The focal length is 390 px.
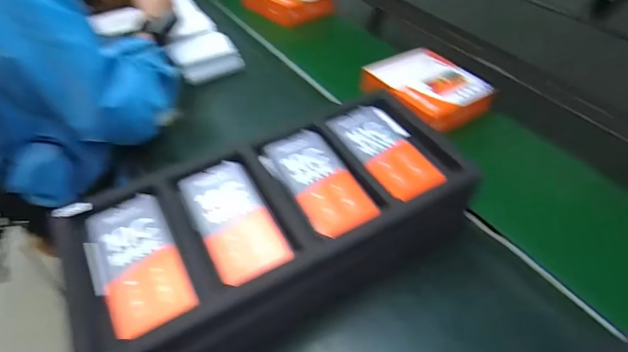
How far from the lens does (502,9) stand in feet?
5.657

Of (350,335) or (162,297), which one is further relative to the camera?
(350,335)

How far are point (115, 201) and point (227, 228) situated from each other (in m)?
0.151

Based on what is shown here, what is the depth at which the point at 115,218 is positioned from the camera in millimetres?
467

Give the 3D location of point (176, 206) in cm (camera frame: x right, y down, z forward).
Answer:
(-16.8, 3.7, 47.5)

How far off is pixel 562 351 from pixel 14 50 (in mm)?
785

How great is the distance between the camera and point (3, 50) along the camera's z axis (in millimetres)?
516

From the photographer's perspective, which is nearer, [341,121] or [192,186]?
[192,186]

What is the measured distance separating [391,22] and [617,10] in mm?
845

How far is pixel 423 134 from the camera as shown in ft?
1.825

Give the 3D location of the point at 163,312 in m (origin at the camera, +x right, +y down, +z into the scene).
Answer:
(-0.152, 0.138, 0.393)

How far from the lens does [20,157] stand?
2.018 feet

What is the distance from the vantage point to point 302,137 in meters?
0.554

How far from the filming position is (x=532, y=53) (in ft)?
5.445

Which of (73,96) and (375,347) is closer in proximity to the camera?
(375,347)

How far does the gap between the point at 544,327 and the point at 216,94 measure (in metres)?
0.697

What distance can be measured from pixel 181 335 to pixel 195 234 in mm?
109

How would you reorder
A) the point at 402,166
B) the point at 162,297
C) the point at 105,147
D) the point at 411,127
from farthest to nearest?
the point at 105,147 → the point at 411,127 → the point at 402,166 → the point at 162,297

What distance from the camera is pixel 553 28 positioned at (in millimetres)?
1545

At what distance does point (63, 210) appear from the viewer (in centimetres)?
46.1

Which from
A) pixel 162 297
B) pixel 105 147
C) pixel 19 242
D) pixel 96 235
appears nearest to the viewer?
pixel 162 297

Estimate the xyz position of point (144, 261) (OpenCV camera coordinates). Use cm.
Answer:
(-18.7, 9.4, 43.0)

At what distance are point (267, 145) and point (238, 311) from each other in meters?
0.224
